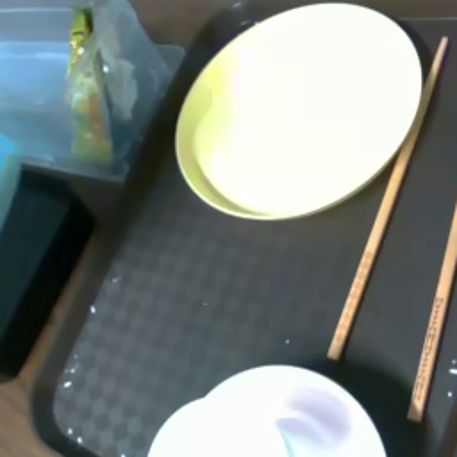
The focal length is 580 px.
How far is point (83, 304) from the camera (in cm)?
47.1
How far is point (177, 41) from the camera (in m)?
0.536
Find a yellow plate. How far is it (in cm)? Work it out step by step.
Pixel: (300, 104)
Edge pixels: (209, 203), (392, 20)
Size in pixels = sqrt((392 - 209)^2 + (203 - 20)^2) = 259 px
Physical size ≈ 18.2 cm
Depth = focal length * physical size / size in pixels = 580 * 18.2 / 259 = 40.8 cm
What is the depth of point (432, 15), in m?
0.409
